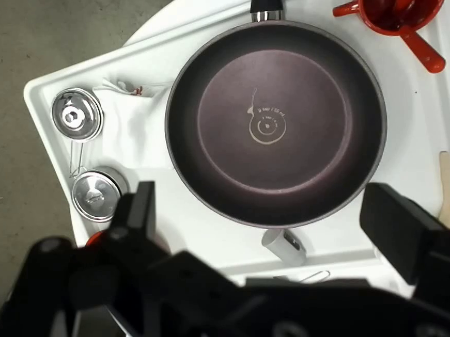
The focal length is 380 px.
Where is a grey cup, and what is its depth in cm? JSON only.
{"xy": [284, 246], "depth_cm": 64.5}
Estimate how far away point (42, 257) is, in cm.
10.4
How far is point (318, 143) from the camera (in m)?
0.591
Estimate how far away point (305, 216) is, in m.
0.577
